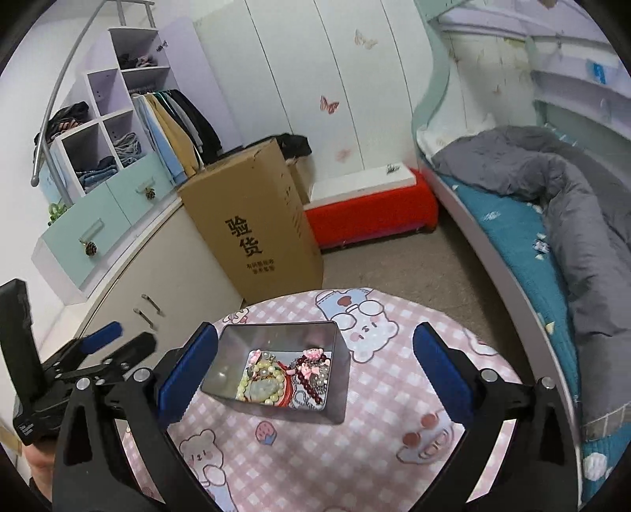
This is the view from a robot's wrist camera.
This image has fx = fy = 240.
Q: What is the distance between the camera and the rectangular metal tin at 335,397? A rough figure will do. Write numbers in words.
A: Nineteen centimetres
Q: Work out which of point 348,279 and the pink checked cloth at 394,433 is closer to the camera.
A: The pink checked cloth at 394,433
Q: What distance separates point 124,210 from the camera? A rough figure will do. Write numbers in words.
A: Seventy-seven centimetres
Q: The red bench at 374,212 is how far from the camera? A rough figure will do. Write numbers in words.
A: One hundred thirty-six centimetres
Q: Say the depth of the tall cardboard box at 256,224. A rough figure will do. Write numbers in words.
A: One hundred five centimetres
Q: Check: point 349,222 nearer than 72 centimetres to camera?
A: No
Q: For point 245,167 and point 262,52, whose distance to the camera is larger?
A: Point 262,52
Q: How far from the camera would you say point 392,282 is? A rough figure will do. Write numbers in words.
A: One hundred twenty-six centimetres
